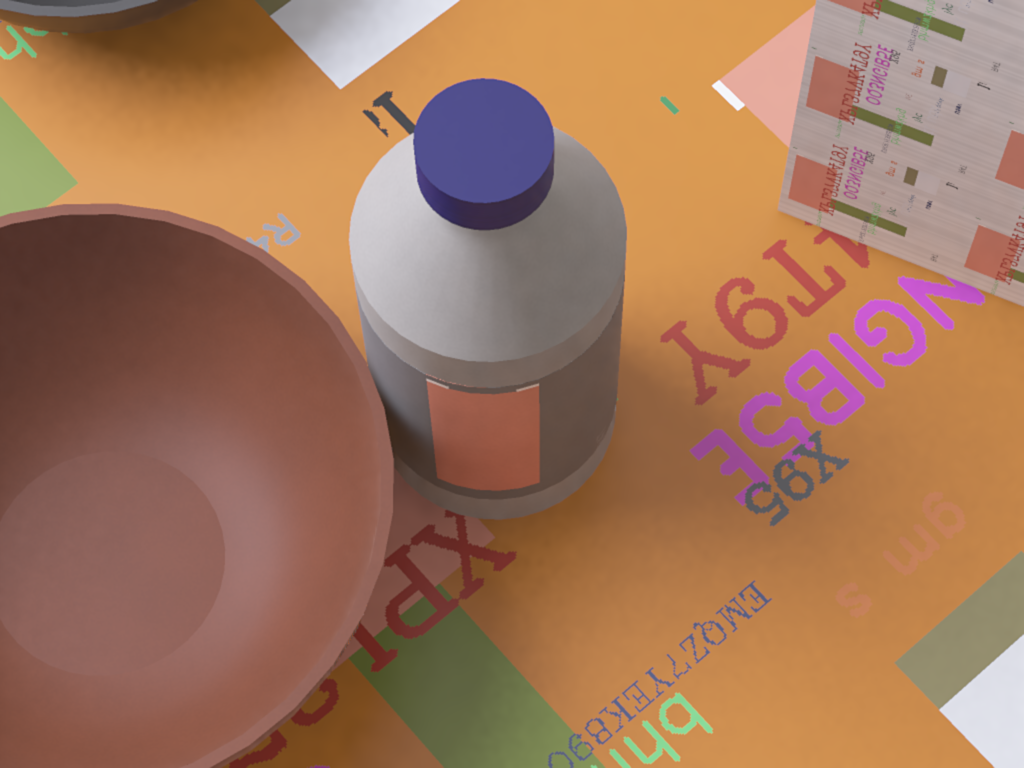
> Estimate how far from the lens the bottle at 491,302 is.
Around 55.7 cm.
> Say the depth of the spot at 907,60.
Around 60.0 cm.
> Give the depth of the spot at 351,593 relative to the camera.
Around 61.4 cm.
> What distance separates the spot at 749,438 from the camera?
Around 66.8 cm.
